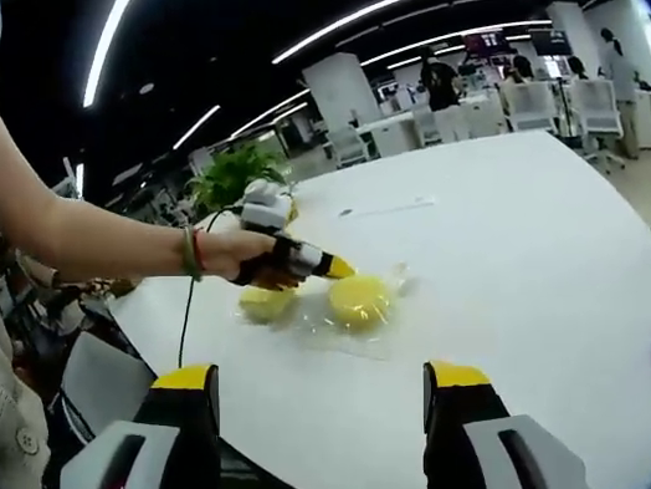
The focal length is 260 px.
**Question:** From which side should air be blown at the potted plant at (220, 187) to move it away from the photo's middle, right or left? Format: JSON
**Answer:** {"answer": "right"}

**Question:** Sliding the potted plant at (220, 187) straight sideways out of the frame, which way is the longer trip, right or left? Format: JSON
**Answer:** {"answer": "right"}

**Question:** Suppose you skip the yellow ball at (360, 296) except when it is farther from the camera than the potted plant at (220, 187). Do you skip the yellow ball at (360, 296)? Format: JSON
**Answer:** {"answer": "yes"}

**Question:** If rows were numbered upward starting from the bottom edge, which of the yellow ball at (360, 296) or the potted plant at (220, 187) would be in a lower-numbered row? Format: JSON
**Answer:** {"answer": "the yellow ball"}

